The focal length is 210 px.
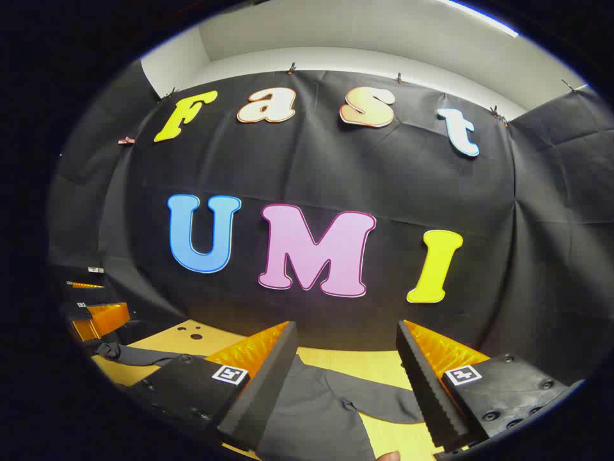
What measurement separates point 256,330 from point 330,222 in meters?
0.557

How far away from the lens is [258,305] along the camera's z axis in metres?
0.682

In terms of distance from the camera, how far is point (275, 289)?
26.06 inches

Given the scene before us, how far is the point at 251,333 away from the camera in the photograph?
718mm

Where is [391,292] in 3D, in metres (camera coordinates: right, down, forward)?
(0.278, 0.238, 0.618)

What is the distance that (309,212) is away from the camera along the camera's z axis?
2.067 feet

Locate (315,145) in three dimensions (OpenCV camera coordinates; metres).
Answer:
(0.018, -0.318, 0.631)

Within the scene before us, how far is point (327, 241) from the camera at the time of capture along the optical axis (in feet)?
2.039

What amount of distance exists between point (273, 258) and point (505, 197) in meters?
0.960

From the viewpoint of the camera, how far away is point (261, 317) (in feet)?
2.271

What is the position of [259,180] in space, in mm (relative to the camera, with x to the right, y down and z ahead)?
(-163, -187, 656)

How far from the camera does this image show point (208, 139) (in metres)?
0.663

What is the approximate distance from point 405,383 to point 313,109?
1120mm

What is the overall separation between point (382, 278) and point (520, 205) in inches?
29.13

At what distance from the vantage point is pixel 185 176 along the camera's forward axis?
25.69 inches

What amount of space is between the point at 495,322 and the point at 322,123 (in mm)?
1151

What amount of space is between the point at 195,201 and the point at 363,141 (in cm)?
63.0

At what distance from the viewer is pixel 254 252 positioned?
656mm
